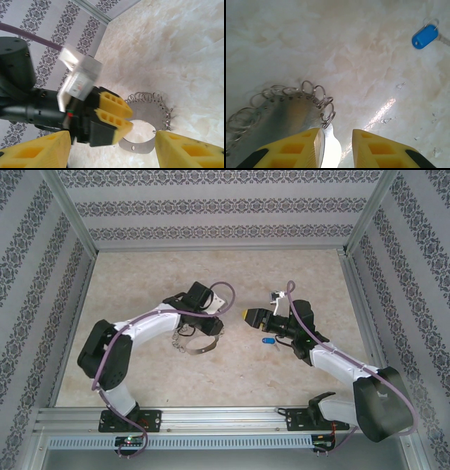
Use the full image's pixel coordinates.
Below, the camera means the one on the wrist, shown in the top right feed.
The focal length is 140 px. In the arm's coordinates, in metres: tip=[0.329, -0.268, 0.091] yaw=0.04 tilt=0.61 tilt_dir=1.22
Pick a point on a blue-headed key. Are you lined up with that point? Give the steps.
Blue-headed key: at (425, 36)
Where the gripper would land if it went straight down: (320, 119)
Gap right in the picture ≈ 0.152 m
Gap up in the picture ≈ 0.118 m
Picture right, in the arm's axes = (cos(yaw), sin(yaw)) = (cos(0.04), sin(0.04)) = (0.999, 0.040)
Picture up, in the arm's axes = (-sin(yaw), cos(yaw)) = (-0.040, 0.999)
Move = gap right × picture right + gap up × picture up = 0.152 × (0.999, 0.040) + 0.118 × (-0.040, 0.999) = (0.147, 0.124) m
Target = tip + move = (0.329, -0.268) + (0.147, 0.124) = (0.476, -0.144) m
Distance to move = √(0.147² + 0.124²) = 0.192 m
Lined up (within 0.02 m)? 0.192 ≥ 0.02, so no
